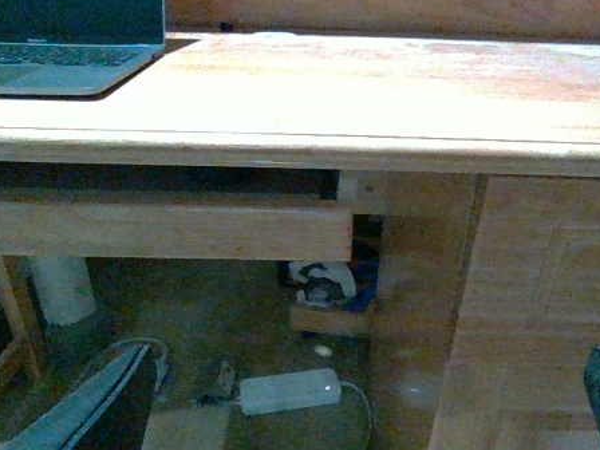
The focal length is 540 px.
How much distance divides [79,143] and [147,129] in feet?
0.157

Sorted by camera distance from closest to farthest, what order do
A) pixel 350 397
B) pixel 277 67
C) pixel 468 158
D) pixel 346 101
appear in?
1. pixel 468 158
2. pixel 346 101
3. pixel 277 67
4. pixel 350 397

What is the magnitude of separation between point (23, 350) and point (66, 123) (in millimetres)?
839

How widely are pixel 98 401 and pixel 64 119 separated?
0.372 metres

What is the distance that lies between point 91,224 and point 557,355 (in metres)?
0.416

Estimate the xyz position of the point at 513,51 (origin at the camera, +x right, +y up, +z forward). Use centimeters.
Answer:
(28.2, 22.9, 69.9)

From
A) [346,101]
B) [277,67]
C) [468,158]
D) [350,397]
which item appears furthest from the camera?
[350,397]

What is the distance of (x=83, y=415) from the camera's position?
78mm

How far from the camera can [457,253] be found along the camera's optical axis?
45.1cm

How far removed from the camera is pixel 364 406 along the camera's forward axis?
1.049 metres

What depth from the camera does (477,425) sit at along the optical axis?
0.533 m

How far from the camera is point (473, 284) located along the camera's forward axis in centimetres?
44.0

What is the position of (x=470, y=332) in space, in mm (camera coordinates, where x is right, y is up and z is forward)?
(152, -96, 467)

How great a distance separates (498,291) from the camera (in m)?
0.442

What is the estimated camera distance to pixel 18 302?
1.025 metres

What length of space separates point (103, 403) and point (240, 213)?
318 mm

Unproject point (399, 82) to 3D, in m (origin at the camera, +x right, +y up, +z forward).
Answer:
(0.101, 0.144, 0.539)

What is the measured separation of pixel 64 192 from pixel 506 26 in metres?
0.721

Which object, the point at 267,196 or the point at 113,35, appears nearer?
the point at 267,196

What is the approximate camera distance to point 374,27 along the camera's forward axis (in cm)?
84.6

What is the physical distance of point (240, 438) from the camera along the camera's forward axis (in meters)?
1.032

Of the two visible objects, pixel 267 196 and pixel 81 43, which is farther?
pixel 81 43
